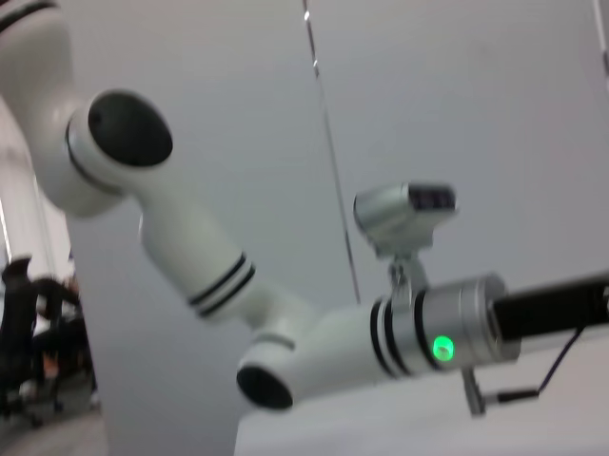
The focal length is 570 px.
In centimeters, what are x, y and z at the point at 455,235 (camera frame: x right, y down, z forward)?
(20.3, 0.8, 81.0)

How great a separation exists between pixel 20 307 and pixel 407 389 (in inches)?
106.90

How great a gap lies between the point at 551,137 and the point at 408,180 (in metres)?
0.204

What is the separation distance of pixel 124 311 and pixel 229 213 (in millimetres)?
201

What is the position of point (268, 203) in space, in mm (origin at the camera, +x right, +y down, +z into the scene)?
(-59, -37, 807)

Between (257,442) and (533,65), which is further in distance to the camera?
(533,65)

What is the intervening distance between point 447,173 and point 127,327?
1.626ft

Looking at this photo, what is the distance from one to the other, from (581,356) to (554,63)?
0.396 metres

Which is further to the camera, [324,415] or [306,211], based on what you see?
[306,211]

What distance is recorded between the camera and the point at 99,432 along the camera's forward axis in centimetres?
266.6

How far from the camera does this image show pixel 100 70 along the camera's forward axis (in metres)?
0.796

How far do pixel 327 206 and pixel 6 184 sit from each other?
3.989 metres

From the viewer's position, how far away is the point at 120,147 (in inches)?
17.08

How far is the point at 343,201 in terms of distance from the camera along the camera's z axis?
80.8cm

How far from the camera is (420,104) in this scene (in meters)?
0.801

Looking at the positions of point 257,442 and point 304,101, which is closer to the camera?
point 257,442

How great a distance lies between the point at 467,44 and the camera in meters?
0.796

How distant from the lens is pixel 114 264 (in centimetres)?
80.6

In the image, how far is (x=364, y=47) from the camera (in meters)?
0.796

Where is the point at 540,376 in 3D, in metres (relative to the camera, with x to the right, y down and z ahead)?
(0.275, 0.177, 0.699)

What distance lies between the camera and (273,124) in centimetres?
80.2
